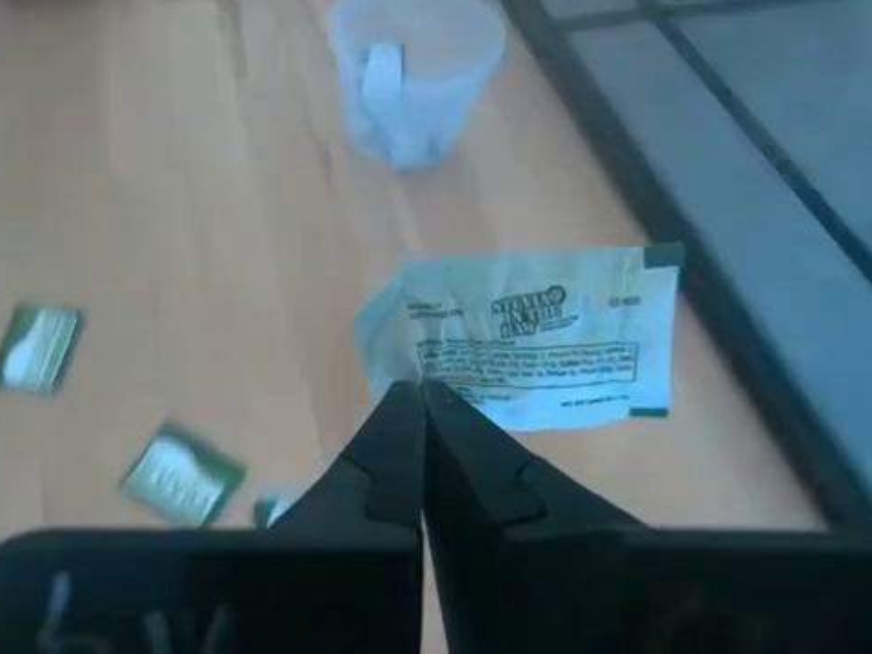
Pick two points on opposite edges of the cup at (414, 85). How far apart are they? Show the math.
Physical span: about 8.7 cm
Opposite edges: (340, 85), (485, 85)
Span in the image = 485 - 340 = 145 px
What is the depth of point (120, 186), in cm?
38.5
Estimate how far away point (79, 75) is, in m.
0.435
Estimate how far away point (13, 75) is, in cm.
43.0
